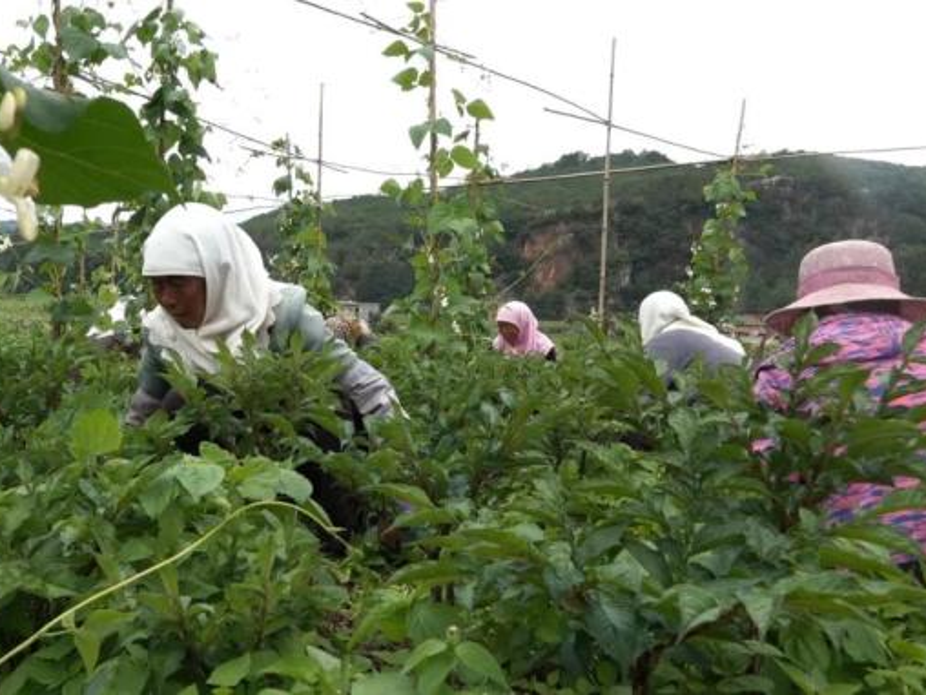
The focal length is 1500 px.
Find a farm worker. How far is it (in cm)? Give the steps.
Pixel: (236, 309)
Edges: (144, 243), (356, 506)
Span in the image = sqrt((356 - 144)^2 + (506 - 243)^2) = 338 px
Real span: about 73.7 cm
Depth = focal length * real span / span in the image = 1500 * 73.7 / 338 = 327.1 cm
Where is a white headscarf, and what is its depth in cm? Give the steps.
Pixel: (223, 278)
Edges: (188, 203), (219, 367)
Span in the image = sqrt((219 - 188)^2 + (367 - 203)^2) = 167 px
Real span: about 36.5 cm
Depth = focal length * real span / span in the image = 1500 * 36.5 / 167 = 327.8 cm
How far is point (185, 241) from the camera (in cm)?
324.6
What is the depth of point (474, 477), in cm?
234.0
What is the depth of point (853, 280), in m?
3.04
